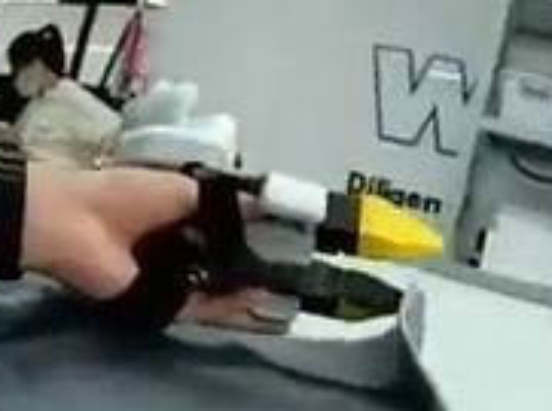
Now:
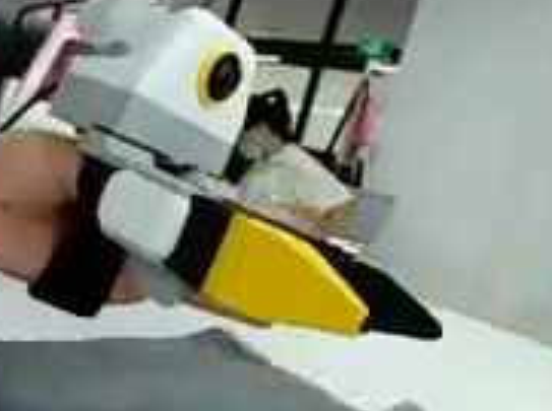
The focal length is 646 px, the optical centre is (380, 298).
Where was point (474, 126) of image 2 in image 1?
[244, 50]
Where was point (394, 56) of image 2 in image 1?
out of view
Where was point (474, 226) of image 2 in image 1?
[246, 148]
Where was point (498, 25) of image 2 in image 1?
out of view
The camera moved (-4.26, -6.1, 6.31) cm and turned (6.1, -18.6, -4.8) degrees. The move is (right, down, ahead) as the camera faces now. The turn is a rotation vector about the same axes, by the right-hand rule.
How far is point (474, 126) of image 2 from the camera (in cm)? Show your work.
In image 1: (244, 50)
Lens distortion: too large to triangulate
Depth by eye ≈ 299.1 cm
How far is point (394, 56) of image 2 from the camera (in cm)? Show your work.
In image 1: out of view, so can't triangulate
Depth by eye ≈ 402.3 cm
